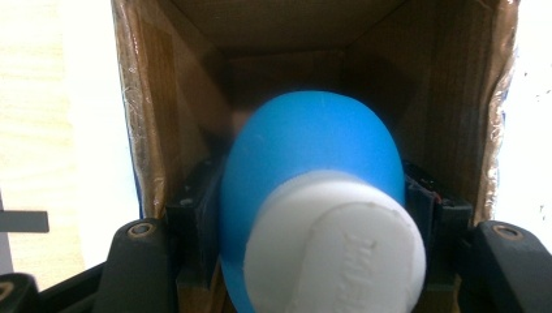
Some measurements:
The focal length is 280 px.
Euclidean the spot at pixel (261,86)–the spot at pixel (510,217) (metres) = 0.255
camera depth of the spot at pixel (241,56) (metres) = 0.221
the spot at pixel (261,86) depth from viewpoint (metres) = 0.234
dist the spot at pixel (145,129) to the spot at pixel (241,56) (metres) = 0.159
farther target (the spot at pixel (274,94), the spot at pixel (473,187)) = spot at pixel (274,94)
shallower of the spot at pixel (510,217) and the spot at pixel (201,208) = spot at pixel (201,208)
